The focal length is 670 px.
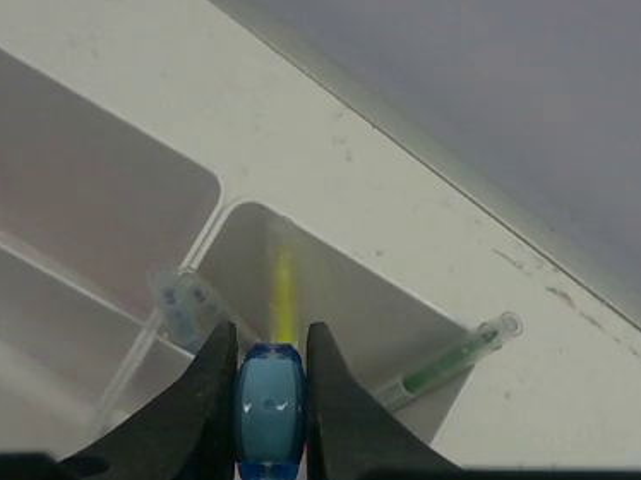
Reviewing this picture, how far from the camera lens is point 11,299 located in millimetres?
232

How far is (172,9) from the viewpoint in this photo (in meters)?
0.407

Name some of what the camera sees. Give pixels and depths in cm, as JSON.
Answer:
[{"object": "white divided tray", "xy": [5, 216], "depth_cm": 29.2}, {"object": "green pen", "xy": [443, 359], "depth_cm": 22.0}, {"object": "yellow pen", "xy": [285, 294], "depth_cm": 21.9}]

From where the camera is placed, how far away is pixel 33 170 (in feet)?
0.806

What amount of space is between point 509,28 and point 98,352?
266mm

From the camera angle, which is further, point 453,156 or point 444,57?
point 453,156

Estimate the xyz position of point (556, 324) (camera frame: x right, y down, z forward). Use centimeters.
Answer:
(14.3, 5.2, 40.6)

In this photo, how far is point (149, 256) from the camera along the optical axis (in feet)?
0.855

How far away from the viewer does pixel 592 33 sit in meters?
0.341

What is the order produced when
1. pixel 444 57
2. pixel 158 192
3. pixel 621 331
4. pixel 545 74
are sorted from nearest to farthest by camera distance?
pixel 158 192 < pixel 545 74 < pixel 444 57 < pixel 621 331

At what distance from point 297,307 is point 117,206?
76 millimetres

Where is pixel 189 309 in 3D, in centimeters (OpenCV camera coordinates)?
(-3.9, 2.1, 19.8)

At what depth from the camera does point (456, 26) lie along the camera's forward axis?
1.236 ft

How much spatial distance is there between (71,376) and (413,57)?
26.4 cm

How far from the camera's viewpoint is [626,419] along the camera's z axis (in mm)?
394

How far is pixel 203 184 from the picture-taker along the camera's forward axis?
213 mm

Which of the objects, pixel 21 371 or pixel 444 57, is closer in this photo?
pixel 21 371

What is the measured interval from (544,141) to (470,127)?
4.6cm
